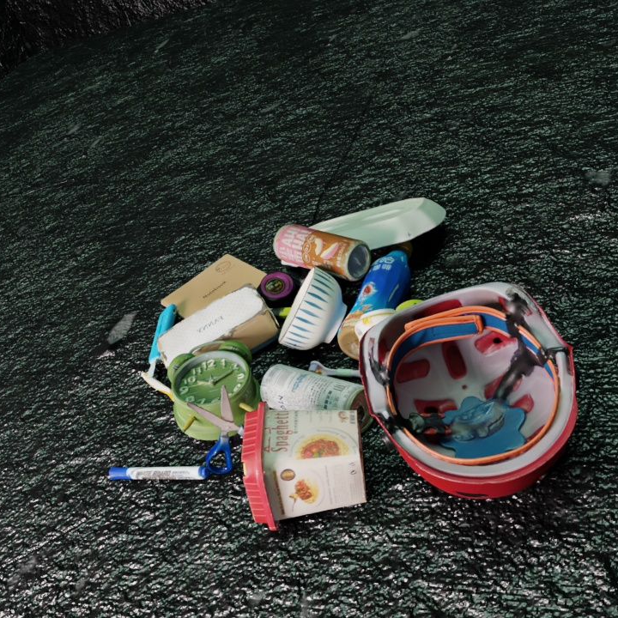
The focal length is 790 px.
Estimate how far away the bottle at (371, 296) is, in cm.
108.8
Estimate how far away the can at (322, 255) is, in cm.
111.9
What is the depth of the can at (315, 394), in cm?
97.0
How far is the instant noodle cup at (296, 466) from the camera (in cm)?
86.2
